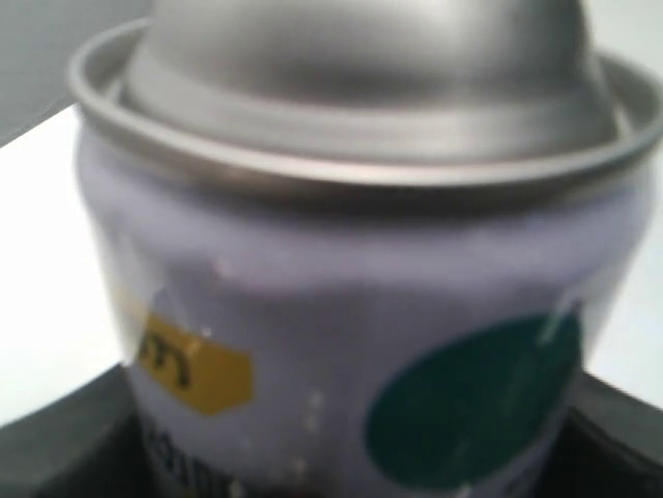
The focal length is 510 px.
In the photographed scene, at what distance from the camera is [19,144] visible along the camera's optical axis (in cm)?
40.9

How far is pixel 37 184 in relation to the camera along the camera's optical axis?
0.376 m

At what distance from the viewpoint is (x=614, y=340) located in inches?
9.24

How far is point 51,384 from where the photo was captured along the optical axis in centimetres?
27.7

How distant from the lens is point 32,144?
40.5cm

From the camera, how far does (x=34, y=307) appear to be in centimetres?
31.1

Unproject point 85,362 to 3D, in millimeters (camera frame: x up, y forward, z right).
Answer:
(-75, 282, -134)

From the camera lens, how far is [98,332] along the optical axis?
29.2 centimetres

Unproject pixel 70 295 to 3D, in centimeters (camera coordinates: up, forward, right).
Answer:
(-4.2, 31.1, -15.6)

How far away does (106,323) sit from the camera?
295 millimetres

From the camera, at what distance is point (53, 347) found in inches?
11.49

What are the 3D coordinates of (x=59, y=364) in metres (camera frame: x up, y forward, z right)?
(-0.076, 0.284, -0.149)
